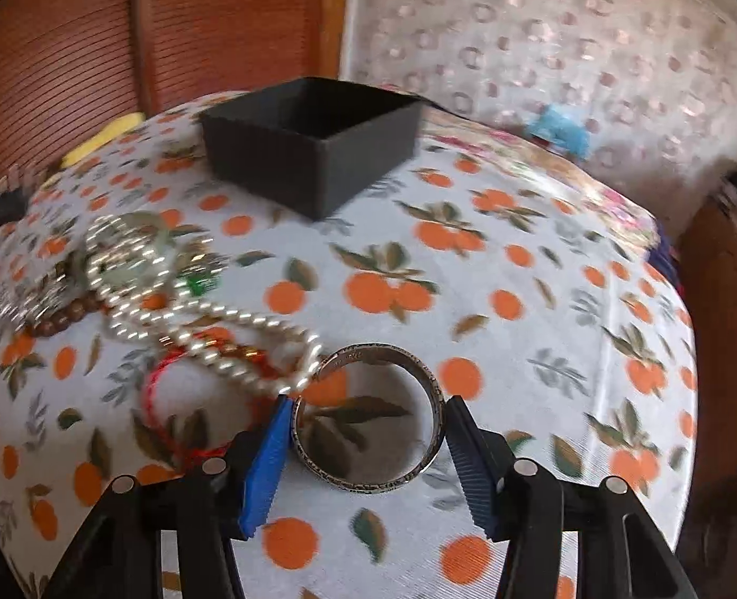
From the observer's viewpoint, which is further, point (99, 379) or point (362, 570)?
point (99, 379)

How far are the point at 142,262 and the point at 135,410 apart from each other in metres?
0.09

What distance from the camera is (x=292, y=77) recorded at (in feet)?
3.51

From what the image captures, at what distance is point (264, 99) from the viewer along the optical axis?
9.29 inches

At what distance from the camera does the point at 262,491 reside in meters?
0.08

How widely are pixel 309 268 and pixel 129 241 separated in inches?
4.67

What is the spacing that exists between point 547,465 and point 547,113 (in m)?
2.02

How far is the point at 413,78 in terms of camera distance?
1759 mm

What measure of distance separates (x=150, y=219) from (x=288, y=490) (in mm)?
192

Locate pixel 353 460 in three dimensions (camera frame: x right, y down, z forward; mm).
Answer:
(-6, 62, 115)

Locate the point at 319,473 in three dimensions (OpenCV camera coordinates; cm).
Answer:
(-1.8, 6.2, 10.4)

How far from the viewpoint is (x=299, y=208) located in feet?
0.66

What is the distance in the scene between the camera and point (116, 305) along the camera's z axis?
0.461 feet

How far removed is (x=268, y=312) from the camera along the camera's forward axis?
15.5 cm

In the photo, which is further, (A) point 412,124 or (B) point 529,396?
(A) point 412,124

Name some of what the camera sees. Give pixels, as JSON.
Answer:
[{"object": "wooden headboard panel", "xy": [80, 60]}, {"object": "red cord bracelet", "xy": [159, 389]}, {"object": "silver bangle", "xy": [371, 420]}, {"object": "pale green bangle", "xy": [127, 253]}]

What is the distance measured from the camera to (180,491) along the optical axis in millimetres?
60
